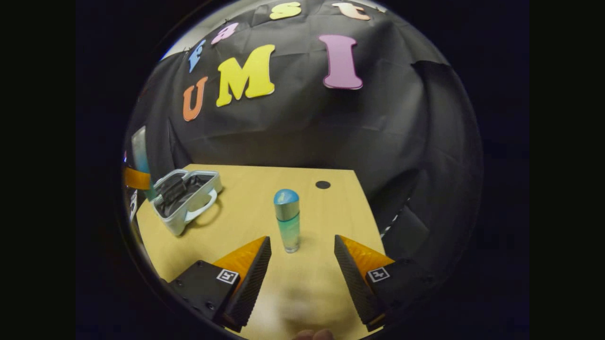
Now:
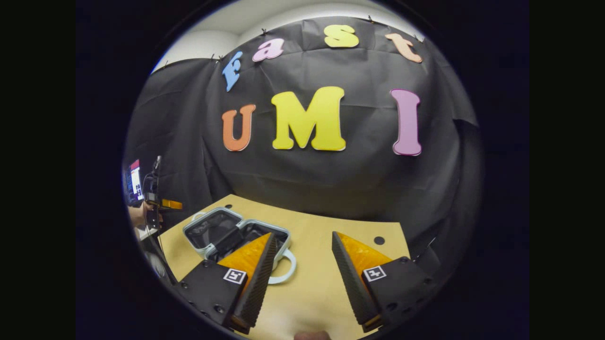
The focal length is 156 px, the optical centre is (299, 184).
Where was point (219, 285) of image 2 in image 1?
on the gripper
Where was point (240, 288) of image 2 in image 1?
on the gripper
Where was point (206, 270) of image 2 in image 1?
on the gripper
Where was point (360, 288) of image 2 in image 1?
on the gripper
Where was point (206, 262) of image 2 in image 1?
on the gripper
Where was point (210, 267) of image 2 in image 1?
on the gripper
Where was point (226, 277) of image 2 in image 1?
on the gripper
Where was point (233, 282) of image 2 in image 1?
on the gripper
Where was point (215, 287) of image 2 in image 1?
on the gripper
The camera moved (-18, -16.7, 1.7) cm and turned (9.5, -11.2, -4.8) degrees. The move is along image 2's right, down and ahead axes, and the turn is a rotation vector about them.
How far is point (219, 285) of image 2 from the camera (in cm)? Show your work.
Match in image 1: it moves with the camera, so can't triangulate
Estimated depth ≈ 5.7 cm
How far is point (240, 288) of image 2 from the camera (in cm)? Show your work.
Match in image 1: it moves with the camera, so can't triangulate
Estimated depth ≈ 6.0 cm
